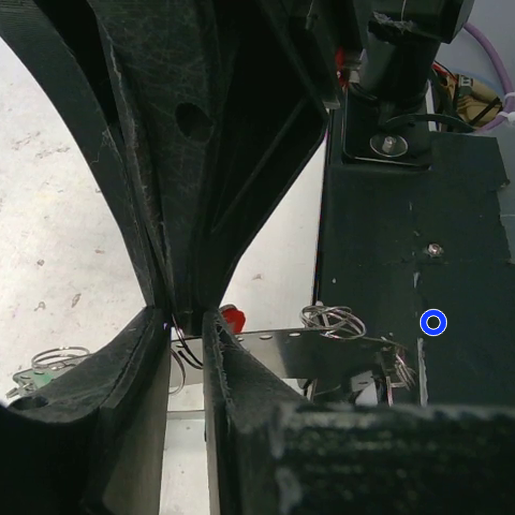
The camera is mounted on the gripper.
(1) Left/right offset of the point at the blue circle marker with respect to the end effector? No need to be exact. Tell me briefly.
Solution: Something like 0.15 metres right.
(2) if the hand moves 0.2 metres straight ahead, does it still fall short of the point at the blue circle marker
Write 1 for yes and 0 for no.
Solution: 0
